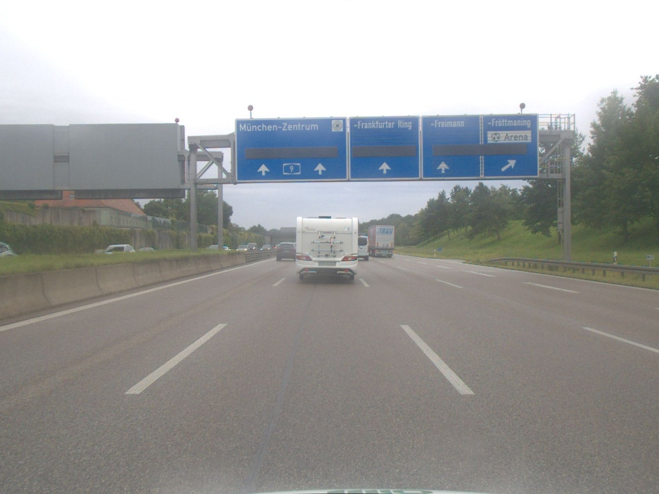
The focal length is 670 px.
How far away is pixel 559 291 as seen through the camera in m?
22.9

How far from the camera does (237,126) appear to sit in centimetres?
4127

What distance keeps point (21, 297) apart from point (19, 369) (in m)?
6.81

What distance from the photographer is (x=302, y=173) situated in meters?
41.1

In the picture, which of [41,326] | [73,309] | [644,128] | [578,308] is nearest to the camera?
[41,326]

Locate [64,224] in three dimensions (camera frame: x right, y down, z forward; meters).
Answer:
(-31.69, -2.53, 80.16)

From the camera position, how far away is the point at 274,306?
1672 centimetres

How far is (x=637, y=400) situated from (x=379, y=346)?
4224 millimetres

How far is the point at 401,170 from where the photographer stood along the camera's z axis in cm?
4079

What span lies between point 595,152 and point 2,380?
55.4 m

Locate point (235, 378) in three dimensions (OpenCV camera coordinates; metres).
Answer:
(-1.08, 1.44, 7.70)

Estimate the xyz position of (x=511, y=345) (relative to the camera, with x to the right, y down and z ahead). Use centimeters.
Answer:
(283, 146, 1027)

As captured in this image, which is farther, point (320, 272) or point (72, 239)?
point (72, 239)

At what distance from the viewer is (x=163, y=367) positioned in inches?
327

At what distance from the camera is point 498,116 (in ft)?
133

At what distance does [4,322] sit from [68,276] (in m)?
3.96

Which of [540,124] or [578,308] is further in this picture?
[540,124]

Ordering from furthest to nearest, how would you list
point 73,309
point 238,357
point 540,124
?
point 540,124
point 73,309
point 238,357

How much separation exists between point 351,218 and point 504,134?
19090 mm

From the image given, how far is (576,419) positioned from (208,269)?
30.5 meters

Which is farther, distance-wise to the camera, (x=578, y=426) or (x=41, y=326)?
(x=41, y=326)

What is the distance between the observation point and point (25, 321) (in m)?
12.9

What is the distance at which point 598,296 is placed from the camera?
20.4 m
